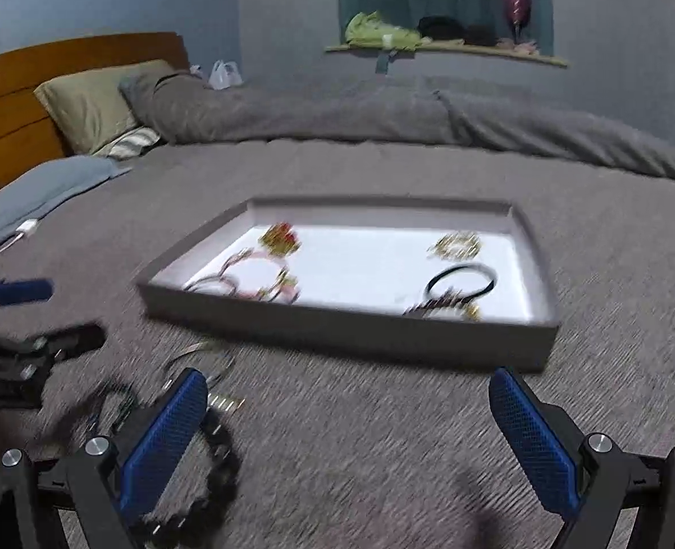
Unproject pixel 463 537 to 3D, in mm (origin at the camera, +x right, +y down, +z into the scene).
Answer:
(49, 103, 103)

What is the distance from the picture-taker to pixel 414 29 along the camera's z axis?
204.4 cm

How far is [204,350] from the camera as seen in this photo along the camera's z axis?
21.7 centimetres

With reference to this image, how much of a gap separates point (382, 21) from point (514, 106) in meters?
2.210

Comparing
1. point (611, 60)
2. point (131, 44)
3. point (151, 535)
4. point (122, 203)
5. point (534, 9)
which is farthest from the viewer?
point (534, 9)

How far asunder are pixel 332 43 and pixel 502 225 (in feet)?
7.520

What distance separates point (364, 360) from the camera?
198 mm

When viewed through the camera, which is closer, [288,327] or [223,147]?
[288,327]

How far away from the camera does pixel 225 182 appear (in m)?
0.583

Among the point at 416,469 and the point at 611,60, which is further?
the point at 611,60

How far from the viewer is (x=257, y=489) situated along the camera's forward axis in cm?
13.0

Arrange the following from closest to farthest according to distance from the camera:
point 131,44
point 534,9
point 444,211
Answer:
1. point 444,211
2. point 131,44
3. point 534,9

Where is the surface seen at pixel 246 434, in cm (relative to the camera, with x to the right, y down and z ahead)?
(-4.5, 7.8, 15.6)

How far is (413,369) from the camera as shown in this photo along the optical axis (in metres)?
0.187

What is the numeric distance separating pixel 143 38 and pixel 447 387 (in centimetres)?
193.8

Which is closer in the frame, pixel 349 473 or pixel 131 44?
pixel 349 473

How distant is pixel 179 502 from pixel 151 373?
99 millimetres

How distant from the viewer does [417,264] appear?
0.291 meters

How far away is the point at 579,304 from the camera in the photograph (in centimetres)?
22.0

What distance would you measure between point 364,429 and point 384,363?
0.154 ft

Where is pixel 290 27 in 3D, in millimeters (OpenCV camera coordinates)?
(-340, -1734, 2020)

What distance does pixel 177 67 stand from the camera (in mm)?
1481

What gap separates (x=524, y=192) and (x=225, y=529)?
51.2 cm
